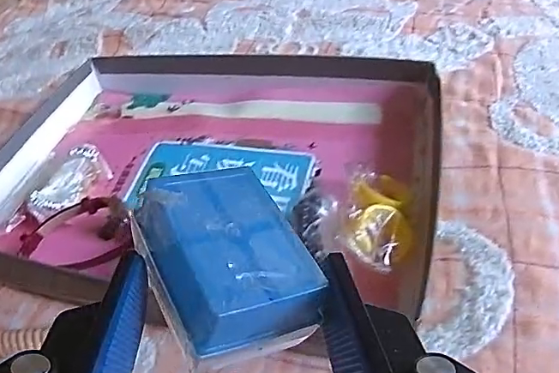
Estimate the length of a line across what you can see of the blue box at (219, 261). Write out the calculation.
Actual size ≈ 3.5 cm
Edge pixels: (153, 290), (292, 231)
Size in the image = √((292 − 153)² + (290 − 231)²) = 151 px
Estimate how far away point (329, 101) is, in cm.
41.4
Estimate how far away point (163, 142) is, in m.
0.41
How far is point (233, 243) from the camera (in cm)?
11.1
